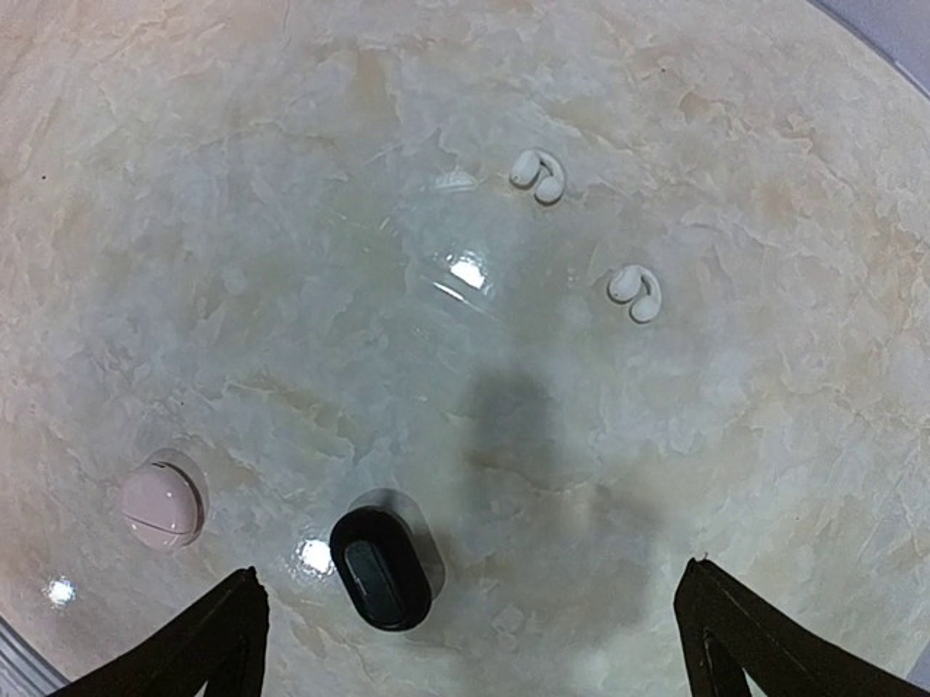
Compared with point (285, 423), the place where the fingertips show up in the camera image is lower.
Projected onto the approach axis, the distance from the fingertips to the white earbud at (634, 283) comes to 15cm.
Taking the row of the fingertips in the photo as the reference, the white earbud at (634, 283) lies above it.
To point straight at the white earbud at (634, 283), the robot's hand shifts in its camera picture up.
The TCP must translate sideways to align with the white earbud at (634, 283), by 8cm to the right.
